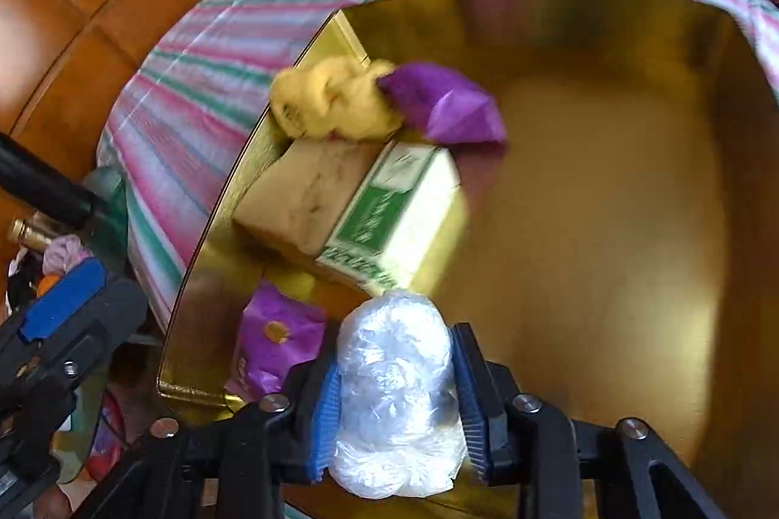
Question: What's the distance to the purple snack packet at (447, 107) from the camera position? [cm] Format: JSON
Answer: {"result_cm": 16.6}

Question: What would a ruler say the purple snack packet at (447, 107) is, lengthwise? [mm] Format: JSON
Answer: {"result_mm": 66}

